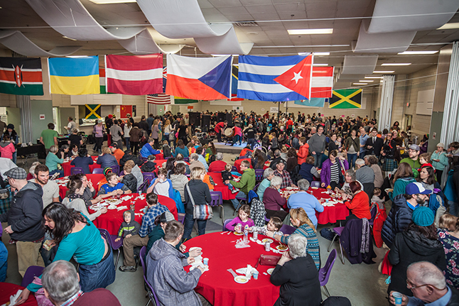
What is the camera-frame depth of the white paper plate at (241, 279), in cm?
295.7
